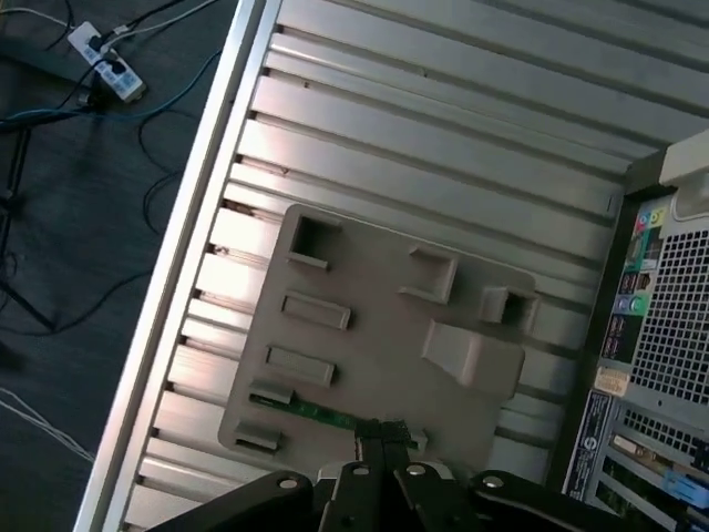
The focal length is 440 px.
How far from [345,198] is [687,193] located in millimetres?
254

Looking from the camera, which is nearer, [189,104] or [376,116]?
[376,116]

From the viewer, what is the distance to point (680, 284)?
0.956ft

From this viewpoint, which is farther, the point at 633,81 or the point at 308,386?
the point at 633,81

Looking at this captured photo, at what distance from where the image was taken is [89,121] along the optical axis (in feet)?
3.897

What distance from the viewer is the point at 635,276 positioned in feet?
1.114

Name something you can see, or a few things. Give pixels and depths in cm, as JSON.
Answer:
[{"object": "grey fixture plate", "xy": [377, 321], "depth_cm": 36.1}]

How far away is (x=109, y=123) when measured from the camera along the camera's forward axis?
1190 mm

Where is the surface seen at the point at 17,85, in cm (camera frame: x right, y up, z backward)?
(-89.1, 49.6, -115.3)

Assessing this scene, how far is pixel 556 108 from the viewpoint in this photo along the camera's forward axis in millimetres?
379

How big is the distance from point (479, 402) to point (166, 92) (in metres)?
1.203

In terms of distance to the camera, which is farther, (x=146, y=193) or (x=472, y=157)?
(x=146, y=193)

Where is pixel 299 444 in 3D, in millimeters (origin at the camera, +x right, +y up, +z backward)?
(-43, -140, -355)

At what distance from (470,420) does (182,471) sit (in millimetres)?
242

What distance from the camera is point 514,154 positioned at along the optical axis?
0.377 meters

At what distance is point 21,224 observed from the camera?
1.172 m

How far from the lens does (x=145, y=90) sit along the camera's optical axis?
1198 millimetres

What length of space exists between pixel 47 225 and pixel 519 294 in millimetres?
1280
